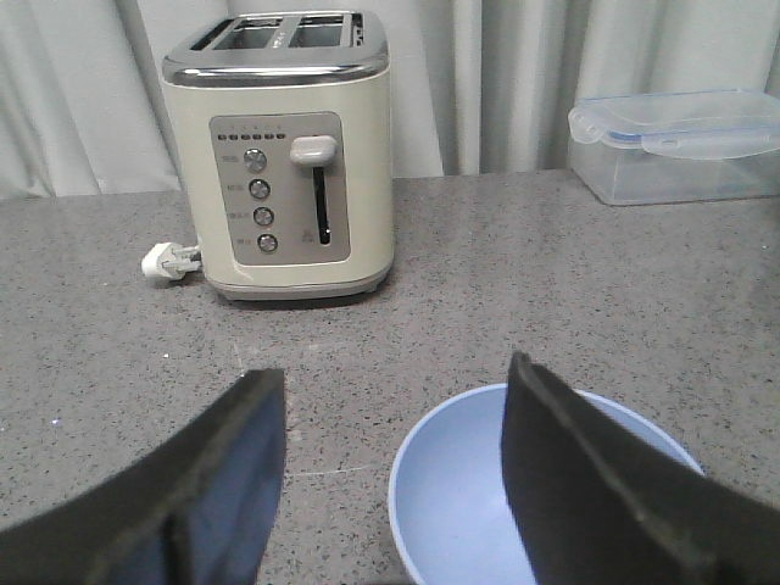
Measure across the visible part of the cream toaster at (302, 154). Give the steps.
True span ≈ 14.2 cm
Endpoints: (179, 158), (390, 152)
Span in the image = sqrt((390 - 179)^2 + (158 - 152)^2) = 211 px
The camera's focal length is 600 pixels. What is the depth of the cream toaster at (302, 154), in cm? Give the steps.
Distance from the camera = focal length * true span / span in the image = 600 * 14.2 / 211 = 40.4 cm
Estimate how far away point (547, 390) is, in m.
0.100
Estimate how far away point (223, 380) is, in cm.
39.4
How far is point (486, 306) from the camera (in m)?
0.458
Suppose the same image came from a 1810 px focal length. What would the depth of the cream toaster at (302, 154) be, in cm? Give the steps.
Distance from the camera = focal length * true span / span in the image = 1810 * 14.2 / 211 = 121.8 cm
